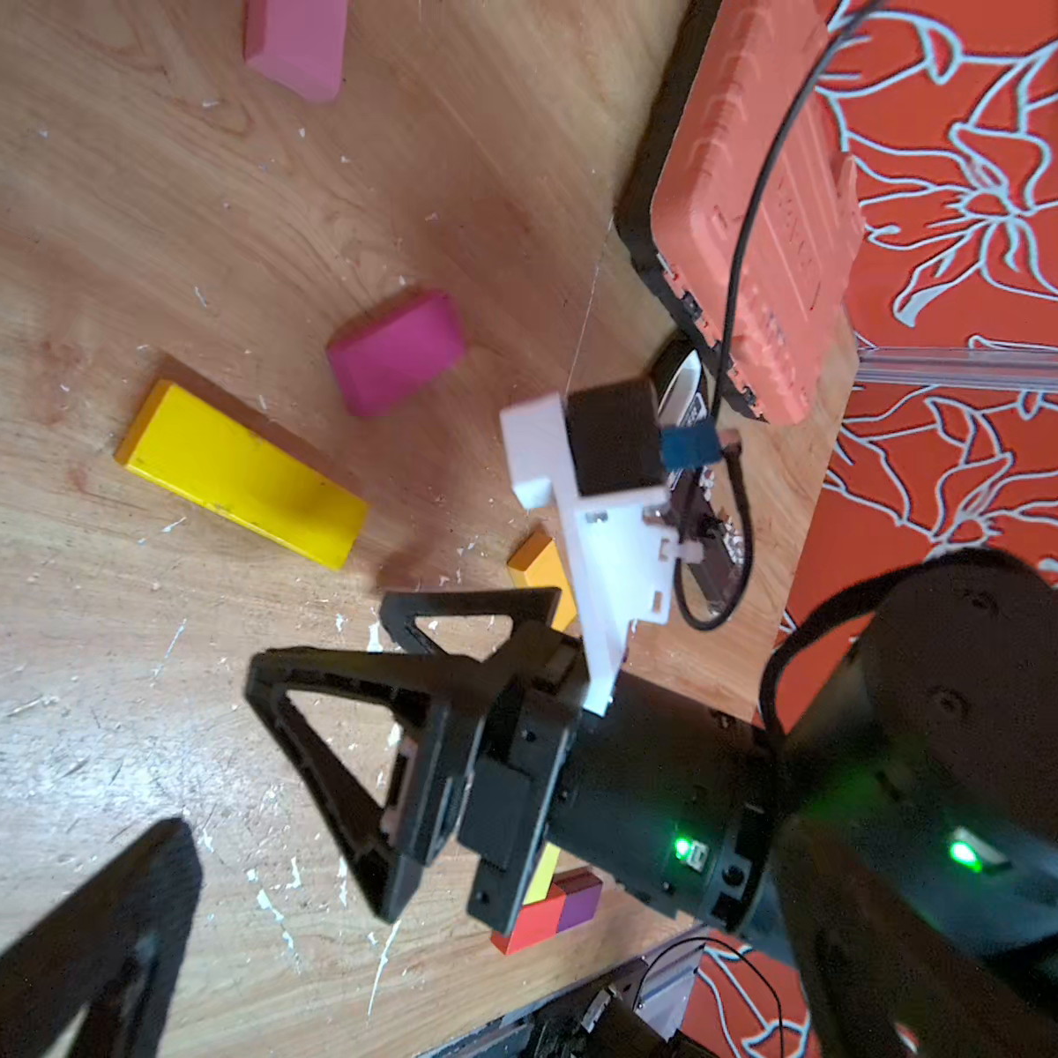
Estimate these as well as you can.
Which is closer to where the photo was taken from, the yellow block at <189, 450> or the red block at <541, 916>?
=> It's the yellow block.
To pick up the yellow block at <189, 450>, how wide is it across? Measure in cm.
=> Around 2.9 centimeters across.
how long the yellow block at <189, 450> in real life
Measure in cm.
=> Roughly 9.1 centimeters.
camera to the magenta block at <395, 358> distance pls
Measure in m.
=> That's 0.249 meters.
